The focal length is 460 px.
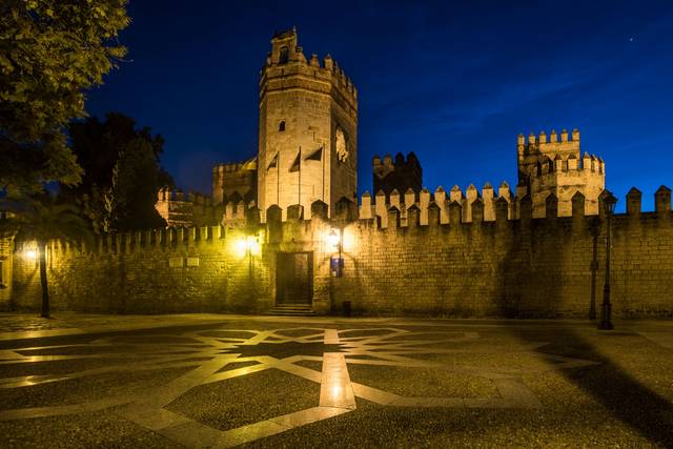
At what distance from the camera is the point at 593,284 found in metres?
15.1

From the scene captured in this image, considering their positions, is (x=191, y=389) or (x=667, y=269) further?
(x=667, y=269)

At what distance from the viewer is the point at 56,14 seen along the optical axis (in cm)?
884

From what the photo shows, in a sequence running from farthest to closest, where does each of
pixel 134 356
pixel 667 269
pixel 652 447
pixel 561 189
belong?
pixel 561 189 > pixel 667 269 > pixel 134 356 > pixel 652 447

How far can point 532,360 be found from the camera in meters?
7.67

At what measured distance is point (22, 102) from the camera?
8891 mm

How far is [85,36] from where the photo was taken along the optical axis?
363 inches

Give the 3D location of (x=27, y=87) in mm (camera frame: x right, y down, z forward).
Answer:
(-5576, -2470, 8297)

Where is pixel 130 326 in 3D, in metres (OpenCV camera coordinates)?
(-6.72, 3.34, 15.02)

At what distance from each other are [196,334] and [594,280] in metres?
12.6

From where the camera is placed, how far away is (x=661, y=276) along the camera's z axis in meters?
14.6

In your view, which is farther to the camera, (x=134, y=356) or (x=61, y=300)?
(x=61, y=300)

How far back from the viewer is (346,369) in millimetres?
7117

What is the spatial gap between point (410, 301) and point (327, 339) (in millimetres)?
7194

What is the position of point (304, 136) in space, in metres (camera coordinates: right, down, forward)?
(-1.97, -5.41, 28.14)

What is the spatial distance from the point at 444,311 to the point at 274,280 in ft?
24.4

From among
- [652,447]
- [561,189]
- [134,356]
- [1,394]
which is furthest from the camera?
[561,189]

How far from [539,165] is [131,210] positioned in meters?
25.7

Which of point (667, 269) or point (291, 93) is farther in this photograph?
point (291, 93)

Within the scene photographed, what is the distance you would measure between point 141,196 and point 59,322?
1383 cm

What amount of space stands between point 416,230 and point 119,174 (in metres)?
20.3

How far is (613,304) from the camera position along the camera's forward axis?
591 inches

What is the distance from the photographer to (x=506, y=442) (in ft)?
13.0
